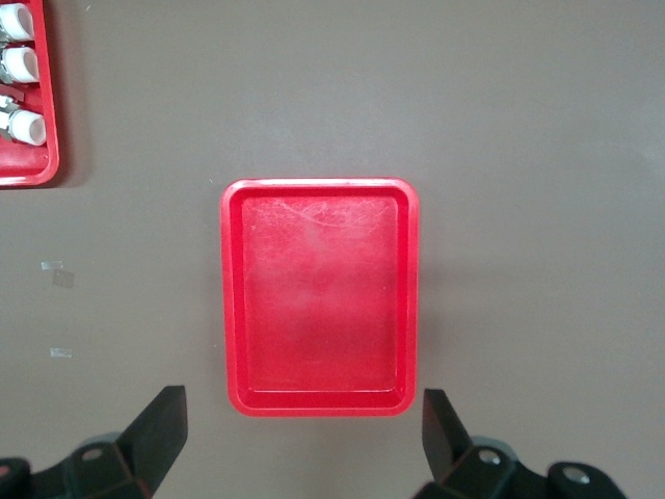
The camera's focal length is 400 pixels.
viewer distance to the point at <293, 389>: 0.60m
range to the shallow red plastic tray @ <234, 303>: 0.55m
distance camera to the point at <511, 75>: 0.54m
